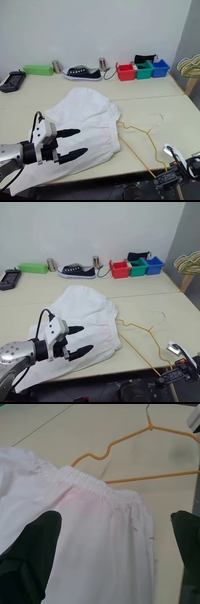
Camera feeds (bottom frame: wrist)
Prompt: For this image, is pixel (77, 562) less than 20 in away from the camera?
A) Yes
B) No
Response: A) Yes

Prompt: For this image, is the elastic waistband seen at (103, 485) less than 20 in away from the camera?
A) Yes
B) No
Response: A) Yes

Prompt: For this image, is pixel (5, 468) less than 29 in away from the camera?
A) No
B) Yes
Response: B) Yes

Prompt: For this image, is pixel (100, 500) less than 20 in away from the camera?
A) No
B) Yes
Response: B) Yes

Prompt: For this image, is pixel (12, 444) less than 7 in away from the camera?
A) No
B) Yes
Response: A) No

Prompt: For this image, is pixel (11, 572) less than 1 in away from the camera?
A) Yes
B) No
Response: B) No

